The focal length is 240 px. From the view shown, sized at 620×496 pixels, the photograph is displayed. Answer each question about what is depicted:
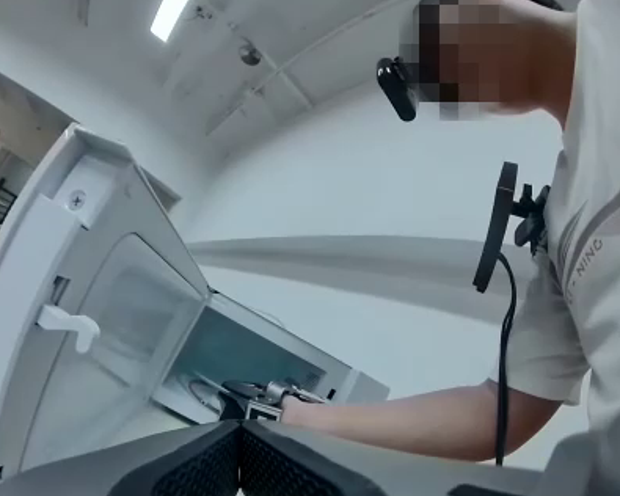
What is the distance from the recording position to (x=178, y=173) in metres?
2.928

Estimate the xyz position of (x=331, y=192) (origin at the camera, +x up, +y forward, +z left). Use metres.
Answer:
(0.274, 1.224, -0.111)

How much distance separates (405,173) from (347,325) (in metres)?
0.659

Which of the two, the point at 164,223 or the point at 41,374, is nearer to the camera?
the point at 41,374

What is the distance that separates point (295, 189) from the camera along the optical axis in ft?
4.825

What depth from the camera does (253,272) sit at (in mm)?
1492

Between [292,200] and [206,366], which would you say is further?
[292,200]

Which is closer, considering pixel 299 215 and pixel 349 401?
pixel 349 401

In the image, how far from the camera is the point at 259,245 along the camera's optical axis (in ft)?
4.775

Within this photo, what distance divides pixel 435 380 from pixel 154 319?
75.4 centimetres

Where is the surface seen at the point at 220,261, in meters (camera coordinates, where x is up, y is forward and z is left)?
(-0.094, 1.876, 0.732)

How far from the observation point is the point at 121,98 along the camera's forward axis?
7.652ft

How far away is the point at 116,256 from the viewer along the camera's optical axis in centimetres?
9.1

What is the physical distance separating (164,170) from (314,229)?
2.729 meters

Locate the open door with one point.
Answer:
(33, 328)

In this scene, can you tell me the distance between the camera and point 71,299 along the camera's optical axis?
65 millimetres

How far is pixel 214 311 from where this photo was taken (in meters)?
0.401

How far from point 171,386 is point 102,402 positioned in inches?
9.93
